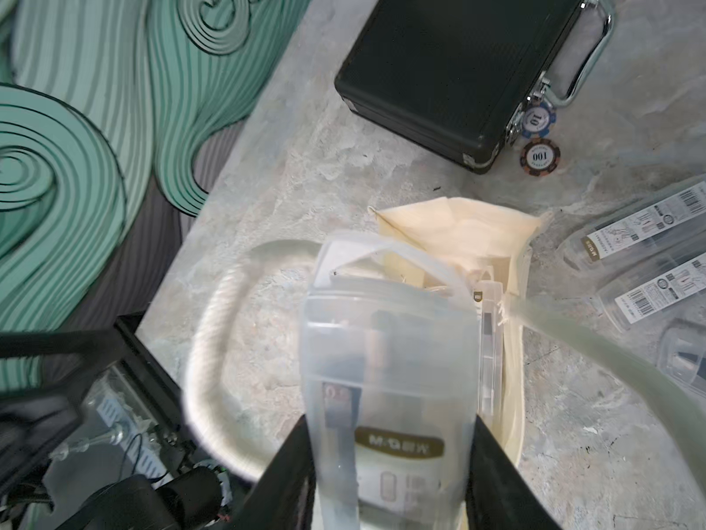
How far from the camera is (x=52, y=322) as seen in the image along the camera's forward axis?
0.472 m

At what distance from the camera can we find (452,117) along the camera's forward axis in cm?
29.1

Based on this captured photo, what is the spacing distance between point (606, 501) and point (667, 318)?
16.4 centimetres

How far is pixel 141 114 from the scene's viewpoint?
435 mm

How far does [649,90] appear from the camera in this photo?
27.6 cm

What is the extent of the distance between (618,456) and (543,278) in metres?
0.161

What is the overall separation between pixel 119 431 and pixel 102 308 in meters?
0.175

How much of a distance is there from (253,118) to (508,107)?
369 millimetres

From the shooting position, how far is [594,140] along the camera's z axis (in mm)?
292

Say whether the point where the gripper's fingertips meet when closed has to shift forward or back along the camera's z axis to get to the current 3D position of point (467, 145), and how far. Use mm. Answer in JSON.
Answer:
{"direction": "forward", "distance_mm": 190}

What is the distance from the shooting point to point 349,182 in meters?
0.391

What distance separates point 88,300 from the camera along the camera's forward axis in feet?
1.623

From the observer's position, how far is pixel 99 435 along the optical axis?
1.635 ft

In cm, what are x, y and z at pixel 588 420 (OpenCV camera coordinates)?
(22.2, 13.7, 25.8)

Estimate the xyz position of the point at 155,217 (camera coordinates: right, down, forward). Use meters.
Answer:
(-0.311, -0.070, 0.509)

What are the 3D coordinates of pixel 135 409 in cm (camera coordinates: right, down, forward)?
(-31.9, 19.9, 48.0)

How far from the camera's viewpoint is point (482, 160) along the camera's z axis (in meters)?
0.300

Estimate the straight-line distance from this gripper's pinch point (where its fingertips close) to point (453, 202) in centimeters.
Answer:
14.6

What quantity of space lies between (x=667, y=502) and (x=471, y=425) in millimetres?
325

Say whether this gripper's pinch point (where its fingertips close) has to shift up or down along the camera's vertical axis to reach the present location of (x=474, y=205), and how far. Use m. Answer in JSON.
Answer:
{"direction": "up", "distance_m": 0.087}

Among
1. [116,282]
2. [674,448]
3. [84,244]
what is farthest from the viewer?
[116,282]

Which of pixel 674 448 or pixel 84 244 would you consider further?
pixel 84 244

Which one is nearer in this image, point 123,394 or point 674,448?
point 674,448

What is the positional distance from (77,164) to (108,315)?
0.228 m

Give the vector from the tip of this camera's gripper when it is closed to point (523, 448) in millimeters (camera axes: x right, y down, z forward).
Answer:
(157, 117, 181)

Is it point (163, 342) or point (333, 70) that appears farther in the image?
point (163, 342)

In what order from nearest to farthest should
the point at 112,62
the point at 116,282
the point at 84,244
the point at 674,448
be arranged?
the point at 674,448, the point at 112,62, the point at 84,244, the point at 116,282
